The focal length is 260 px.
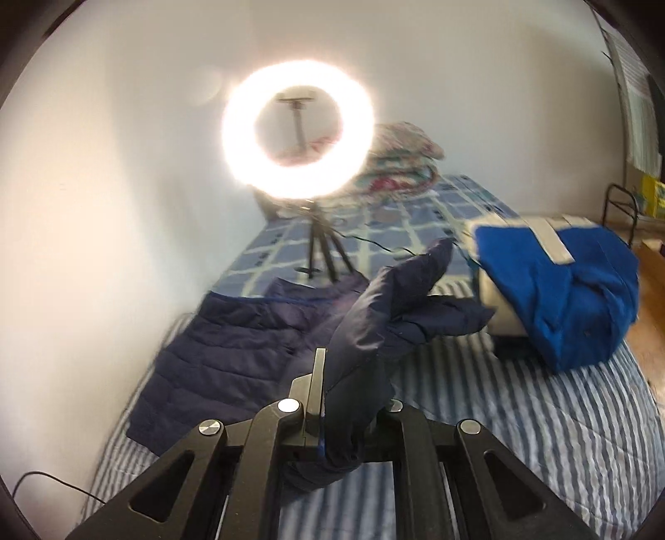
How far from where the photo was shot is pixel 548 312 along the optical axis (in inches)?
9.13

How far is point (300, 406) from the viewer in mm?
74

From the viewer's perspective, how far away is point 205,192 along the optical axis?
721 millimetres

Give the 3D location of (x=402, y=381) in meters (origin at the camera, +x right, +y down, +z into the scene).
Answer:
(0.093, 0.127, 0.320)

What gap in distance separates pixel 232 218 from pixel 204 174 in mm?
206

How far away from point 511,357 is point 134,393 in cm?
73.0

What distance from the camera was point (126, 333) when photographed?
0.435m

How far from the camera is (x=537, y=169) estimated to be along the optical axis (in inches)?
43.36

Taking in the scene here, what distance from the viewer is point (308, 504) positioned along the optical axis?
195mm

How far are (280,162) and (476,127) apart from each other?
1.300 meters

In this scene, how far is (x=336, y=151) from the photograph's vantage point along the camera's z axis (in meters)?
0.436

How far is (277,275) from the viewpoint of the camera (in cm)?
67.1

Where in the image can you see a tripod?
(297, 129)

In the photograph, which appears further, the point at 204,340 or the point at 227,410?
the point at 204,340

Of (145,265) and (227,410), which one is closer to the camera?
(227,410)

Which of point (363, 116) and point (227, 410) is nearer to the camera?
point (227, 410)

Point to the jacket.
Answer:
(366, 357)

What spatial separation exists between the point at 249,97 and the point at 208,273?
1.763ft

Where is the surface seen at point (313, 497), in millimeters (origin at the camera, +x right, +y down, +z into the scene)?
(-21, 223, 203)
